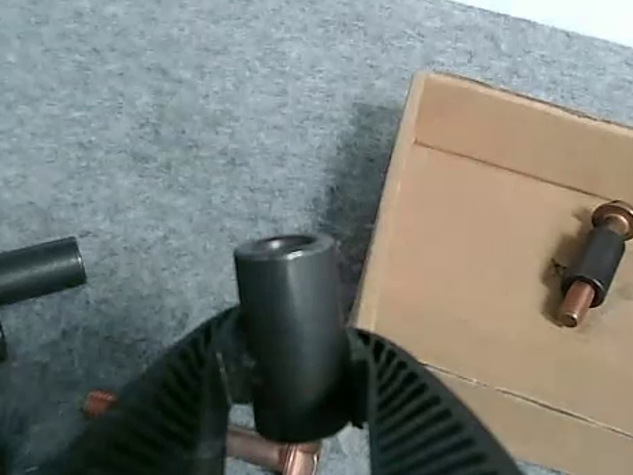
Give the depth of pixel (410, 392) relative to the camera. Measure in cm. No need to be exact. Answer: 10
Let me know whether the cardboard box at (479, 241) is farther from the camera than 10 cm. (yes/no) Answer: yes
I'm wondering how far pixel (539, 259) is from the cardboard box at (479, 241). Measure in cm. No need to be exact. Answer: 3
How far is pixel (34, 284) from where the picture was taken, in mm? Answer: 209
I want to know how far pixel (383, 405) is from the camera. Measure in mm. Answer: 102
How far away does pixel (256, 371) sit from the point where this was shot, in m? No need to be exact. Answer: 0.11
